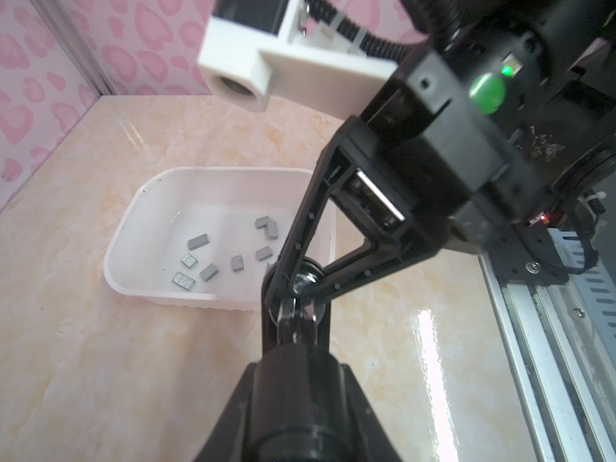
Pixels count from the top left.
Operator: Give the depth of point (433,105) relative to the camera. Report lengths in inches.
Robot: Somewhere near 3.3 in.
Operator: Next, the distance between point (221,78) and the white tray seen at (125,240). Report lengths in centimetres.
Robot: 25.0 cm or so.
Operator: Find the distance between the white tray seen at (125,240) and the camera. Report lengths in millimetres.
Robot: The depth is 288 mm.
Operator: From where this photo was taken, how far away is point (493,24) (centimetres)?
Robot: Somewhere near 11.3 cm.
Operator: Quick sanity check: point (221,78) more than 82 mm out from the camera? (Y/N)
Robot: Y
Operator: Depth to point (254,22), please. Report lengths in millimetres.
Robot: The depth is 108 mm.
